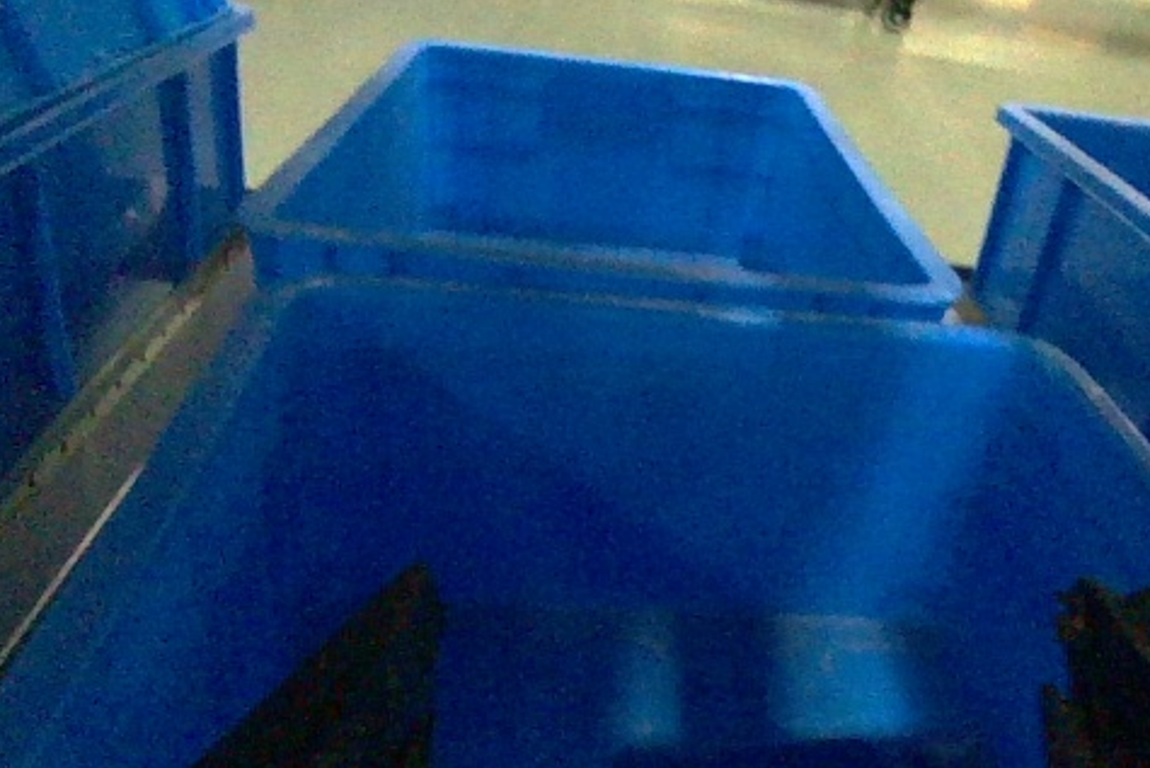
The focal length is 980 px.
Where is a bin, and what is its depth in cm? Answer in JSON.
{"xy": [550, 173], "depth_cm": 81.7}
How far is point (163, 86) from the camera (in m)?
0.633
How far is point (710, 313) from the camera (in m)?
0.396
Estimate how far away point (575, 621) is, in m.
0.454
